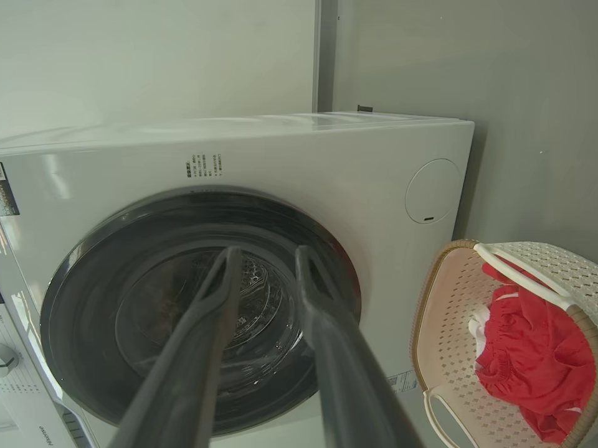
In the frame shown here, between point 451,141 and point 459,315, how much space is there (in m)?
0.29

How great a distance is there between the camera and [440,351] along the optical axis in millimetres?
534

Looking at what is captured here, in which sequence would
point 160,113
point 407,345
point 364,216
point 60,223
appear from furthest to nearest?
point 160,113 → point 407,345 → point 364,216 → point 60,223

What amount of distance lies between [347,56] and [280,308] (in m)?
0.82

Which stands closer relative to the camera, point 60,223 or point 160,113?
point 60,223

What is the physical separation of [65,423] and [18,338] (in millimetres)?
210

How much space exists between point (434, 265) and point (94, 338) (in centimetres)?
53.1

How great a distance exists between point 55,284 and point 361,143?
1.566 ft

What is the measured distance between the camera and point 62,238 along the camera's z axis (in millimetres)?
399

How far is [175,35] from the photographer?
0.90 meters

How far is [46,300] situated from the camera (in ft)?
1.28

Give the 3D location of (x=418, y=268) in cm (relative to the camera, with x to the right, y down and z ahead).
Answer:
(22.6, 8.5, 58.6)

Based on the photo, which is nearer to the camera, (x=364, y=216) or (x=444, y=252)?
(x=444, y=252)

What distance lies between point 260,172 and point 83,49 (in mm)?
797

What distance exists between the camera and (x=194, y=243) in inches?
17.66

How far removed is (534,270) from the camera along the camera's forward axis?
1.036ft

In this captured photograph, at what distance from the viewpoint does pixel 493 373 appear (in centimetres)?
47.8

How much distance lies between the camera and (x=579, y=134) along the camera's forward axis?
15.86 inches

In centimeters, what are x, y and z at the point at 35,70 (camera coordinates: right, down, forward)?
(-73.9, -43.5, 82.8)

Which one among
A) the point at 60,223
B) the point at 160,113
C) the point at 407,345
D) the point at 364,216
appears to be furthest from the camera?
the point at 160,113

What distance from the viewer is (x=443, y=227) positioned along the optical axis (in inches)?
22.45

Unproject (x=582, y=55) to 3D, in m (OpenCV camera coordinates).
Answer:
(0.350, -0.209, 0.393)

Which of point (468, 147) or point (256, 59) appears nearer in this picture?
point (468, 147)
